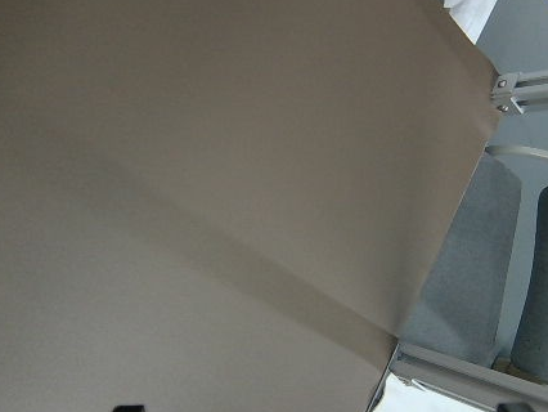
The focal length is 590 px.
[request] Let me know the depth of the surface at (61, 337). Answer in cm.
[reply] 43 centimeters.
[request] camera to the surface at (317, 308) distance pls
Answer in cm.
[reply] 56 centimeters.
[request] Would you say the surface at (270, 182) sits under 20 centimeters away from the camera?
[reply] No.
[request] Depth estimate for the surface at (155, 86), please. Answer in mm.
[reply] 452 millimeters.
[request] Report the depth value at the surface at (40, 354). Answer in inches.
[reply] 16 inches.
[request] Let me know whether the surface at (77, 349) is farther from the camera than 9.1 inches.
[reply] Yes.
